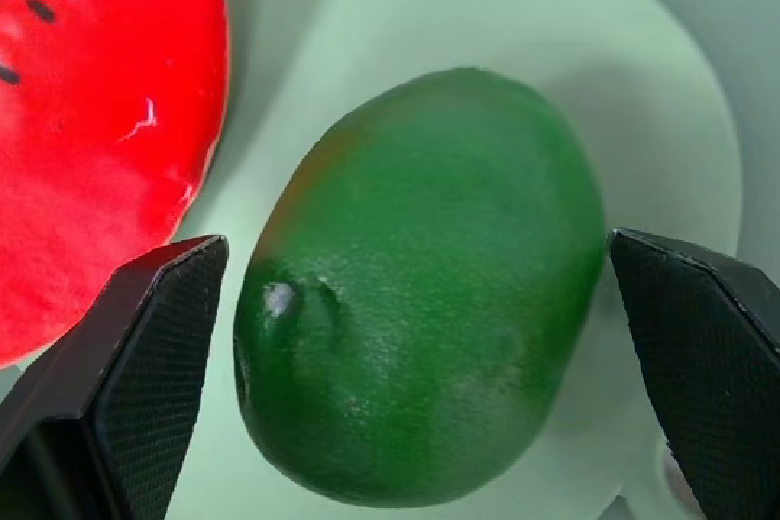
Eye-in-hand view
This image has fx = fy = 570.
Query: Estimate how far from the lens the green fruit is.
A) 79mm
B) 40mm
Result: A
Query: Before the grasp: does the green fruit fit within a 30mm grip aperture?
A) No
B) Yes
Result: A
